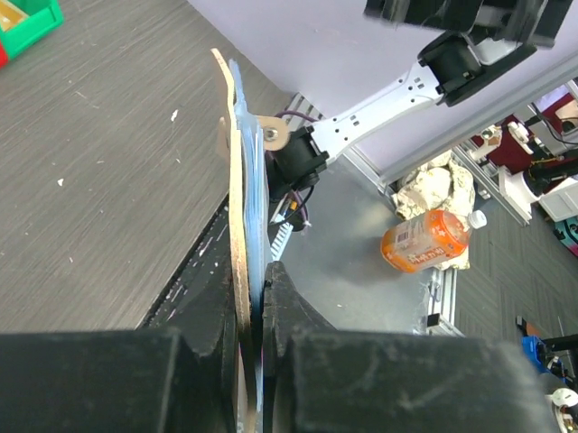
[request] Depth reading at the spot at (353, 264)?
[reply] About 30.8 inches.
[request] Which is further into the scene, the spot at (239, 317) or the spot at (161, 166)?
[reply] The spot at (161, 166).
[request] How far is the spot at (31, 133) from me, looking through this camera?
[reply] About 19.0 inches.
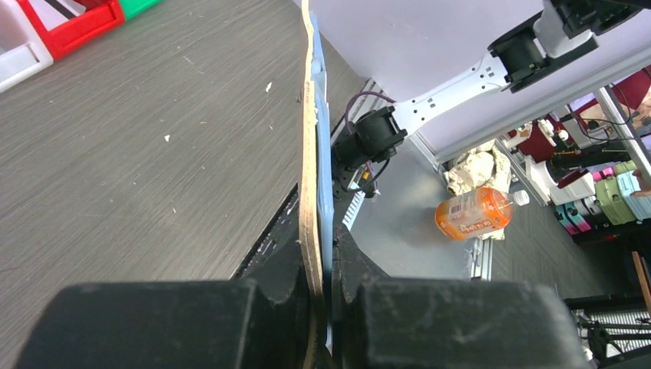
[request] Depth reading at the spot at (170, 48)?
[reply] About 20.5 inches.
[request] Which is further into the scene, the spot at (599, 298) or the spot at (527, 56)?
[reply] The spot at (599, 298).
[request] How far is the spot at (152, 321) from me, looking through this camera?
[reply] About 1.2 inches.
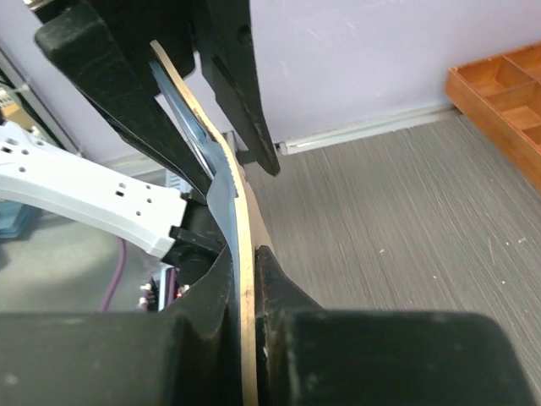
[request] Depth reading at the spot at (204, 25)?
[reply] About 6.2 inches.
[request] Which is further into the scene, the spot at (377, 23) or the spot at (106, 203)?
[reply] The spot at (377, 23).
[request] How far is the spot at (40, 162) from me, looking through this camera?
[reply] About 13.0 inches.
